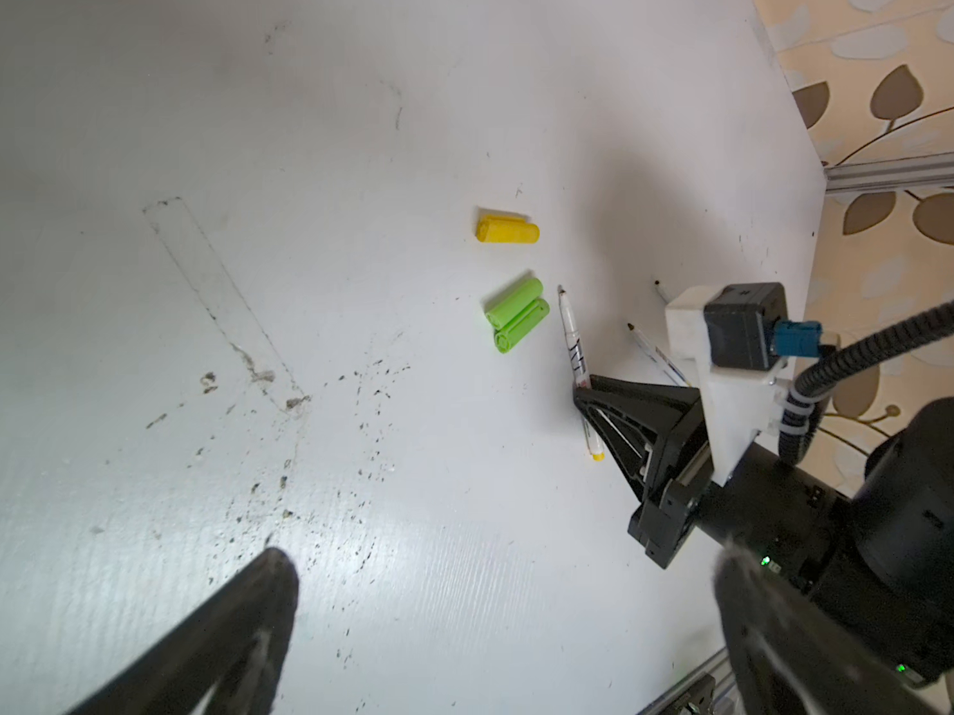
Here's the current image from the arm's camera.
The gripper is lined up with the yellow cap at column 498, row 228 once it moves zero centimetres left and three centimetres up.
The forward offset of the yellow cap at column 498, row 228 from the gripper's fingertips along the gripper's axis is seventeen centimetres.
